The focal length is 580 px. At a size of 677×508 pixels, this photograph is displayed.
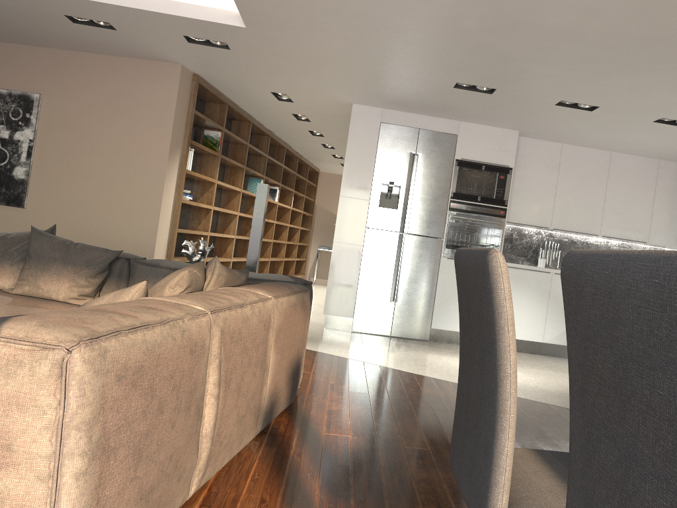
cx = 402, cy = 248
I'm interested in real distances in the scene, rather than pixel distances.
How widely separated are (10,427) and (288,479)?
126cm

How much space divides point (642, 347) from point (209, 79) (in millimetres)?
6447

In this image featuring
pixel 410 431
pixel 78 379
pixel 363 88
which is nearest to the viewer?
pixel 78 379

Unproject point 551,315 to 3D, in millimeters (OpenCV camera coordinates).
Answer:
(1699, 773, 6653)

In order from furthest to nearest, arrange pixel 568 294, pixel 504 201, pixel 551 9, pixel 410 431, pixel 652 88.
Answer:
1. pixel 504 201
2. pixel 652 88
3. pixel 551 9
4. pixel 410 431
5. pixel 568 294

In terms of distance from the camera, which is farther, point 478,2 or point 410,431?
point 478,2

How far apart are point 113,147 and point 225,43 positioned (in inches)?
69.2

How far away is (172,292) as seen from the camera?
7.51 ft

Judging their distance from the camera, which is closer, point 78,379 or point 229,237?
point 78,379

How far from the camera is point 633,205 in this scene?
276 inches

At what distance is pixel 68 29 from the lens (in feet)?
17.0

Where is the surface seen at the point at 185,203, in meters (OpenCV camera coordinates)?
(-2.35, -0.49, 6.31)

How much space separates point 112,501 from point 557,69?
4.13 m

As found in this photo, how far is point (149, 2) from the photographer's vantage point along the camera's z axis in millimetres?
4438

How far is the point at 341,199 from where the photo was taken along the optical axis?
641cm

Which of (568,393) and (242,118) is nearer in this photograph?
(568,393)

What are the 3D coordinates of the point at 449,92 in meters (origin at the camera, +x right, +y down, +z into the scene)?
(0.45, -1.47, 5.48)

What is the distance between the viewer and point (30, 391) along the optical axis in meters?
1.19

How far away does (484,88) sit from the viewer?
17.2 feet

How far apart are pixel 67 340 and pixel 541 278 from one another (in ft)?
19.3

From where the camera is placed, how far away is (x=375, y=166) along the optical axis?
21.2ft

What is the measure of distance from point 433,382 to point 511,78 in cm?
255

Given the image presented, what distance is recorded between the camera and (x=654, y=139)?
20.2 ft
